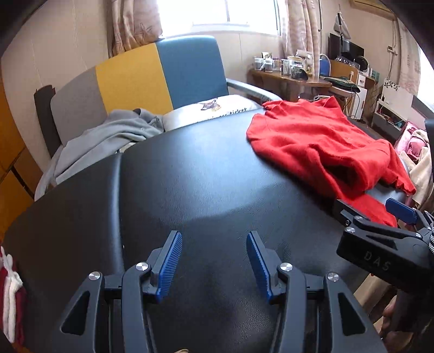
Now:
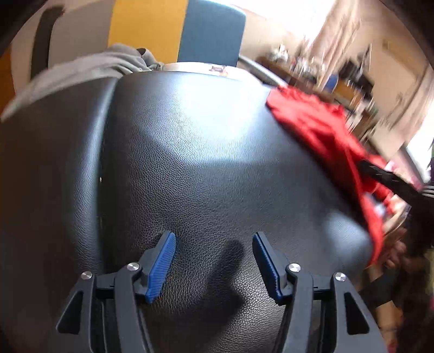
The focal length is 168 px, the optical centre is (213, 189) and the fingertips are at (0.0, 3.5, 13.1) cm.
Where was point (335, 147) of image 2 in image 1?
[309, 161]
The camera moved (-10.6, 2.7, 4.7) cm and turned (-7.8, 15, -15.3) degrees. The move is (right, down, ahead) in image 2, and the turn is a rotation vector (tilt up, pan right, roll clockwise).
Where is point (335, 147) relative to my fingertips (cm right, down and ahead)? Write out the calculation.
In image 1: (309, 161)
Lens distortion: too large to triangulate
Depth: about 22.2 cm
Right of the camera: about 20.7 cm
Down from the camera: about -7.2 cm
From the fingertips = (right, down, depth) - fingertips = (20.7, -7.2, 22.2) - (0.0, 3.5, 13.1) = (20.7, -10.7, 9.1) cm
Between the fingers? no
